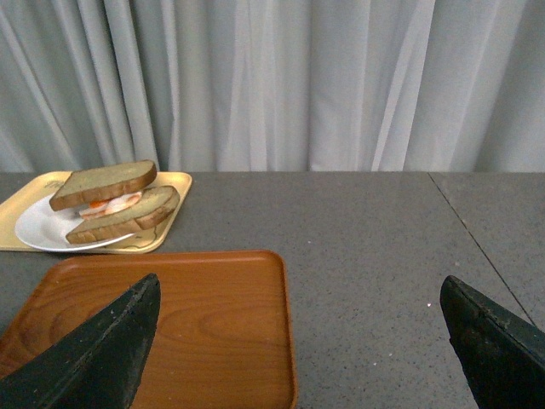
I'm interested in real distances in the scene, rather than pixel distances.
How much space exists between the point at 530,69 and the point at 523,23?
0.243ft

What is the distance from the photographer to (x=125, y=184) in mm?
493

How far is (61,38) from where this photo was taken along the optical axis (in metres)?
0.565

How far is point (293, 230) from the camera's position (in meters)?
0.523

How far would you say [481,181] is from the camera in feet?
2.137

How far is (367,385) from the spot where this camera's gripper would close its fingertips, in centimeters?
27.8

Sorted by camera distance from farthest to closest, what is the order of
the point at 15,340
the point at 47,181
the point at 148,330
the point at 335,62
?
1. the point at 47,181
2. the point at 335,62
3. the point at 15,340
4. the point at 148,330

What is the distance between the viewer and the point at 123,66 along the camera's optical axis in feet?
1.855

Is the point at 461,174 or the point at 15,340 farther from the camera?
the point at 461,174

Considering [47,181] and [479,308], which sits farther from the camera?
[47,181]

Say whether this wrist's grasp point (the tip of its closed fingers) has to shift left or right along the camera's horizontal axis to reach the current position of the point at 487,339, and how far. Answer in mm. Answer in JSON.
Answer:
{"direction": "right", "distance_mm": 43}

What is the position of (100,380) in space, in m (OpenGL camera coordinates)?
(-0.036, -0.036, -0.071)

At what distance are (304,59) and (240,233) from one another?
0.315 meters

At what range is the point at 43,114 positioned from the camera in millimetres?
628

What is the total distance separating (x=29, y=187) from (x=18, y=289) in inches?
11.38

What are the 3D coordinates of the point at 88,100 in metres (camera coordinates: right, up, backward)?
(-0.329, 0.192, -0.599)

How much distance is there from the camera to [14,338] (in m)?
0.366

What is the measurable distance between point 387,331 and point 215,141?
45.8 cm

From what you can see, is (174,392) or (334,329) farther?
(334,329)

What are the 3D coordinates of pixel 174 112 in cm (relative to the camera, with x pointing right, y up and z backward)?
(-17.8, 17.4, -61.2)

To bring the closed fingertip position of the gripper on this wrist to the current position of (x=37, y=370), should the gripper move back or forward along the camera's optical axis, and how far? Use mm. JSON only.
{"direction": "back", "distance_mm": 37}

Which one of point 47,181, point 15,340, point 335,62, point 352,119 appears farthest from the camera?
point 47,181

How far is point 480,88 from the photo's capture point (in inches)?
23.03

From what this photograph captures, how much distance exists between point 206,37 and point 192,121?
15.1 centimetres

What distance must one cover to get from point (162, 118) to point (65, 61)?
185 millimetres

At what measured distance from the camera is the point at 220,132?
0.635m

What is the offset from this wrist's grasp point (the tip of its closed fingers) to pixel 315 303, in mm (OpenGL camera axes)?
(43, -91, -303)
